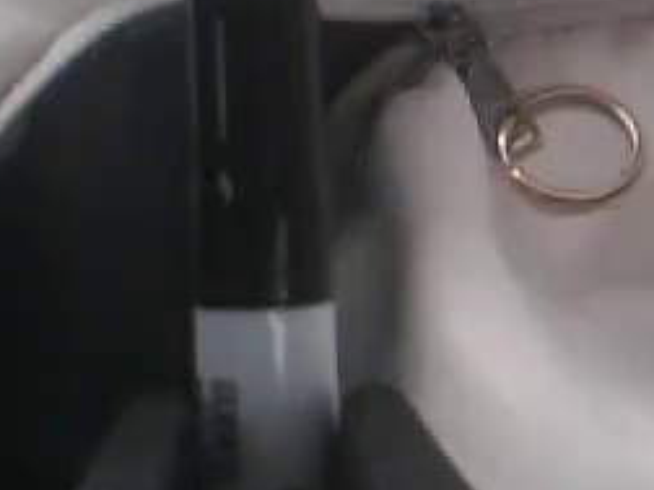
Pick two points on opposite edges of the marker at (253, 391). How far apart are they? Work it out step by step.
Real span ≈ 1.2 cm
Endpoints: (200, 393), (335, 388)
Apparent span = √((335 − 200)² + (393 − 388)²) = 135 px
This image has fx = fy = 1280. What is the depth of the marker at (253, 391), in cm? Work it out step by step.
Depth = focal length × real span ÷ apparent span = 1280 × 1.2 ÷ 135 = 11.4 cm
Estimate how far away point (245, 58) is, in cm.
11.0
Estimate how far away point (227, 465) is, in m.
0.108
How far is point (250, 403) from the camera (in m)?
0.108
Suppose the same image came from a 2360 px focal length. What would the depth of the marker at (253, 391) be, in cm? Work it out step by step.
Depth = focal length × real span ÷ apparent span = 2360 × 1.2 ÷ 135 = 21.0 cm
